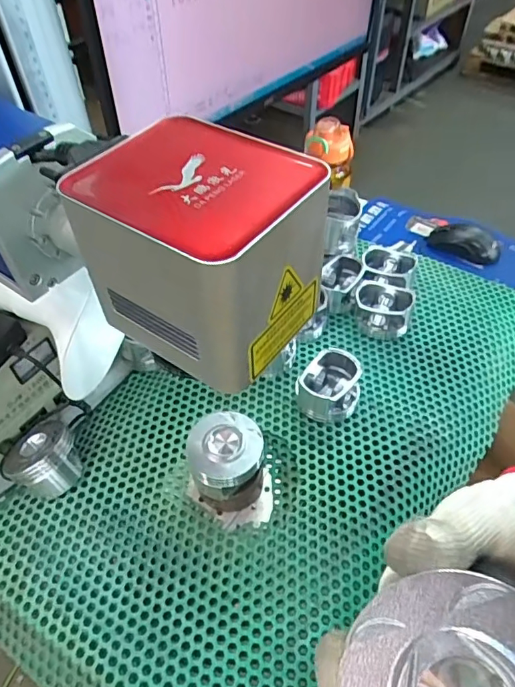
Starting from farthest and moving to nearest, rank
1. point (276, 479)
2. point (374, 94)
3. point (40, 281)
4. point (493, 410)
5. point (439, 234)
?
point (374, 94)
point (439, 234)
point (493, 410)
point (276, 479)
point (40, 281)

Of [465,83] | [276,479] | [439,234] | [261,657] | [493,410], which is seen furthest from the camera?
[465,83]

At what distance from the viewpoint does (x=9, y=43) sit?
42.6 centimetres

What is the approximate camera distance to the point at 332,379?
61.9 centimetres

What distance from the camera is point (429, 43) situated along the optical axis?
2360 millimetres

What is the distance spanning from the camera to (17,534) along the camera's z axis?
1.691 feet

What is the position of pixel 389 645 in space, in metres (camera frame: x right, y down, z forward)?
(0.042, 0.096, 0.160)

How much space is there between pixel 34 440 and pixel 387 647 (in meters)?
0.48

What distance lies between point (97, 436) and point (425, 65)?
8.449ft

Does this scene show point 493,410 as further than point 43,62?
Yes

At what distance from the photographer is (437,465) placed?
0.57 meters

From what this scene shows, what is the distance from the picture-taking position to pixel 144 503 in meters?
0.53

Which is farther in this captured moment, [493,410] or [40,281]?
[493,410]

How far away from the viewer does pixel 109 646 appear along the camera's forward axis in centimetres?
44.7

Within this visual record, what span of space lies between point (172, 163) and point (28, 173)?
0.12 meters

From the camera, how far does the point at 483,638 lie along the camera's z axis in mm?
155

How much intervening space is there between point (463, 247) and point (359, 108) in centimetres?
159.1

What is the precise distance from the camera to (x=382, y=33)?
6.286ft

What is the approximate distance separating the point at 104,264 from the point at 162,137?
0.08 metres

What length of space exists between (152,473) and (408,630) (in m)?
0.43

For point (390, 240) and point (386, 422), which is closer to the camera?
point (386, 422)

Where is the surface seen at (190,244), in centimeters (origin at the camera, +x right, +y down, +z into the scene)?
(-3.1, -4.6, 23.3)

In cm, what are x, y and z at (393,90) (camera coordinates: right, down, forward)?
(59.6, -110.9, 221.3)
